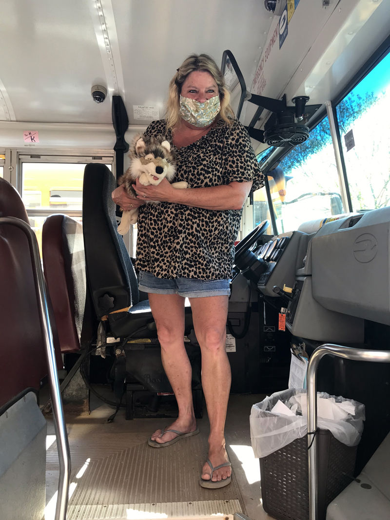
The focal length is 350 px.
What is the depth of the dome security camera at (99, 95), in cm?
305.3
